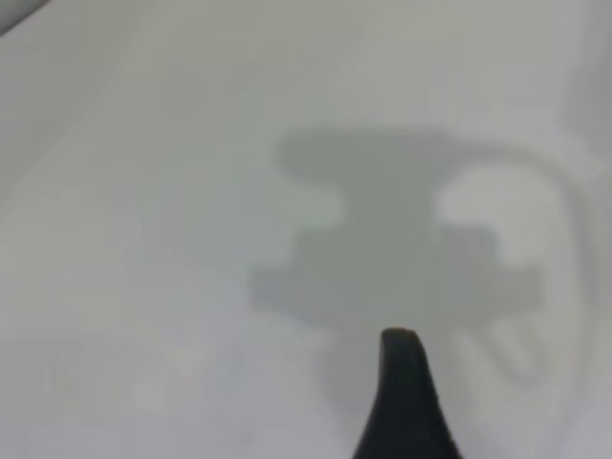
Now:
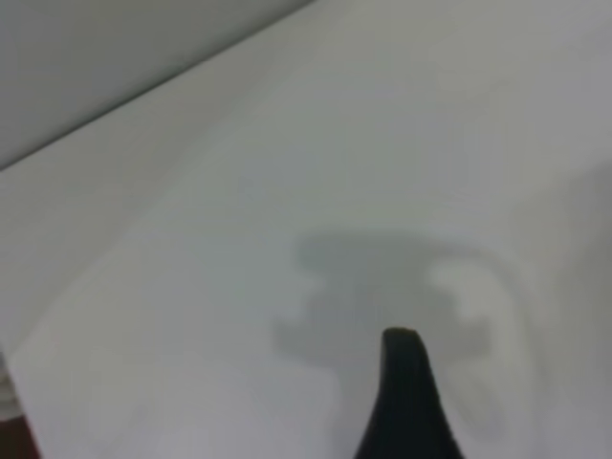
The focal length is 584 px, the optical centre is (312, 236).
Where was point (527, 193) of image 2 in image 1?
[537, 150]
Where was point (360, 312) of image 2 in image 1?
[316, 332]
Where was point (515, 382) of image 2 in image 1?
[532, 411]
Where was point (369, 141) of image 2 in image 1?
[307, 90]
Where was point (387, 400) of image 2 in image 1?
on the gripper
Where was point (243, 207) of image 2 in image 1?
[139, 198]
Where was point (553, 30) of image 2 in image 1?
out of view
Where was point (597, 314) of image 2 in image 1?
out of view
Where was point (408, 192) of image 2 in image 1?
[369, 161]
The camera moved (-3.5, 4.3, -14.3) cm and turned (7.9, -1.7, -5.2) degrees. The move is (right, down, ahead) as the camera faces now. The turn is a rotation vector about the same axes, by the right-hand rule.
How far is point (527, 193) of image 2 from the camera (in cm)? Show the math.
Same point in image 1: (537, 150)
Lens distortion: small
Without the rotation = (537, 150) rotated by (-7.9, 1.7, 5.2) degrees = (558, 252)
Parallax in y = 252 - 193 = 59 px
Pixels from centre = 252 - 236 = 16 px
Depth = (focal length * move down - pixels from centre * move ahead) / parallax = (584 * 4.3 - 16 * (-14.3)) / 59 = (2511.2 - (-228.8)) / 59 = 2740 / 59 = 46.4 cm
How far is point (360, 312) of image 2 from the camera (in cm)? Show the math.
Same point in image 1: (316, 332)
Lens distortion: small
Without the rotation = (316, 332) rotated by (-7.9, 1.7, 5.2) degrees = (321, 418)
Parallax in y = 418 - 312 = 106 px
Pixels from centre = 418 - 236 = 182 px
Depth = (focal length * move down - pixels from centre * move ahead) / parallax = (584 * 4.3 - 182 * (-14.3)) / 106 = (2511.2 - (-2602.6)) / 106 = 5113.8 / 106 = 48.2 cm
